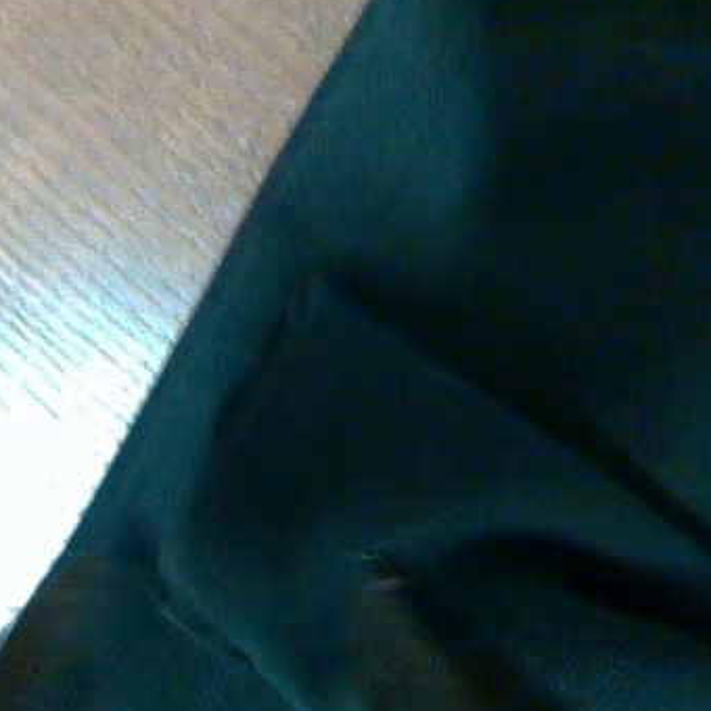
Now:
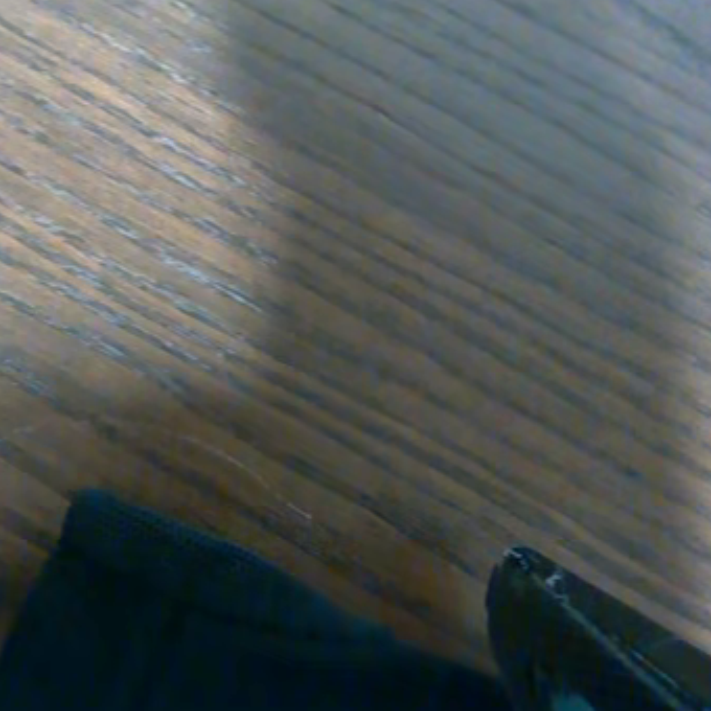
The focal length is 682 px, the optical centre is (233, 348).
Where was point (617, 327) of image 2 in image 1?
out of view
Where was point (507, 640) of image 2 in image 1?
on the gripper
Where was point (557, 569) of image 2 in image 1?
on the gripper
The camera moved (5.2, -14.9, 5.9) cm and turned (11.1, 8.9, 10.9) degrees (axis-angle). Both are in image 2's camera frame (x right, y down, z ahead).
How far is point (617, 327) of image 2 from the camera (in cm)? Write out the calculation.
Match in image 1: out of view, so can't triangulate
Depth ≈ 11.3 cm
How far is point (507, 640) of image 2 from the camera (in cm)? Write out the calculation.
Match in image 1: it moves with the camera, so can't triangulate
Depth ≈ 9.2 cm
